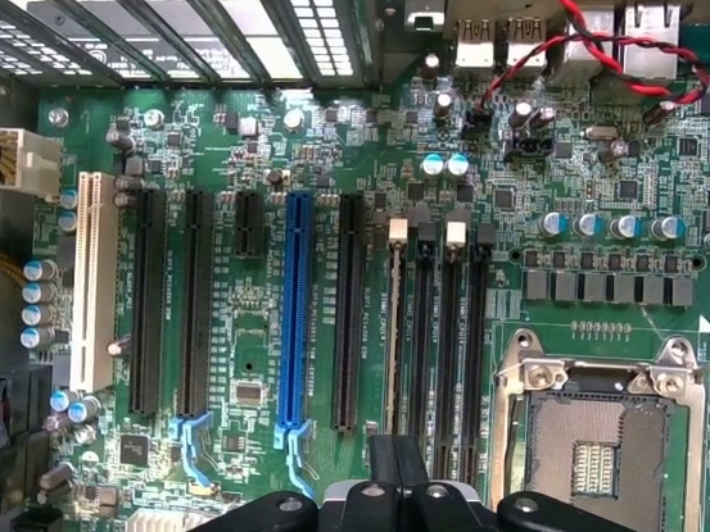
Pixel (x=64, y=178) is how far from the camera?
Estimated at 0.210 meters.
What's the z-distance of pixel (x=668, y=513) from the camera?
Roughly 0.187 meters.
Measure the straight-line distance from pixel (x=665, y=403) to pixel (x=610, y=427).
It's about 0.022 meters.
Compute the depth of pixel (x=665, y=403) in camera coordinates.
About 0.186 meters.
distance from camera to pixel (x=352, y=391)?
Pixel (x=352, y=391) sits about 0.195 meters away.
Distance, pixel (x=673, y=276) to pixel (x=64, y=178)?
I'd say 0.246 meters.
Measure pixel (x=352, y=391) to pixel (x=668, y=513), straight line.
Straight line: 0.126 meters.
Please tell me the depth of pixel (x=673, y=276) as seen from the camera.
It's roughly 0.188 meters from the lens.
